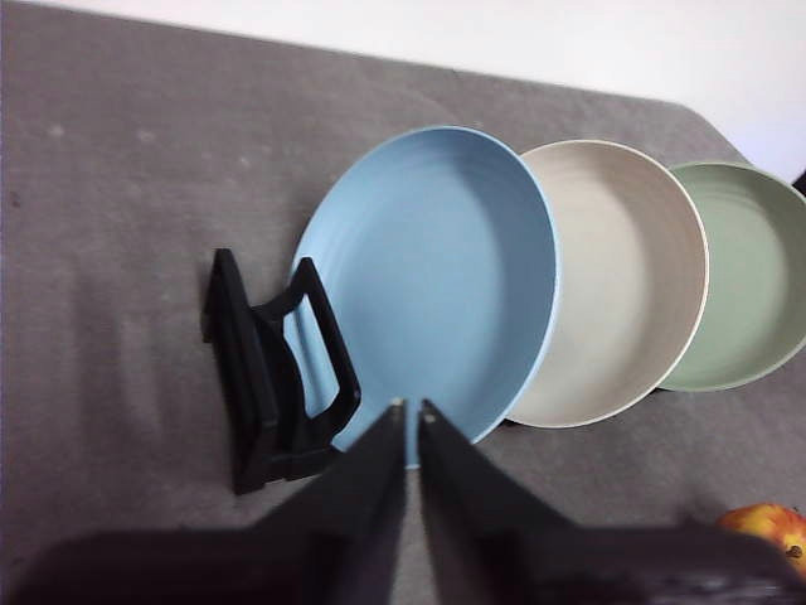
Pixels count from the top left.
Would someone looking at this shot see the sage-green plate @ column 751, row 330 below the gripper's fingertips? No.
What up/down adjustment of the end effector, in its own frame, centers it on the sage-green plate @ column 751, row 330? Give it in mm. You'd move 109 millimeters down.
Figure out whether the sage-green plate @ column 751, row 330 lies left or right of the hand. Looks like right.
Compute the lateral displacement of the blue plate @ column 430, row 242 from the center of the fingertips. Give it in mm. I'd say 11 millimeters right.
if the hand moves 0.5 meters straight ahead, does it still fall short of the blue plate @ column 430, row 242 No
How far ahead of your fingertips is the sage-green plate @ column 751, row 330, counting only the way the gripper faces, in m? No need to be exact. It's 0.31 meters.
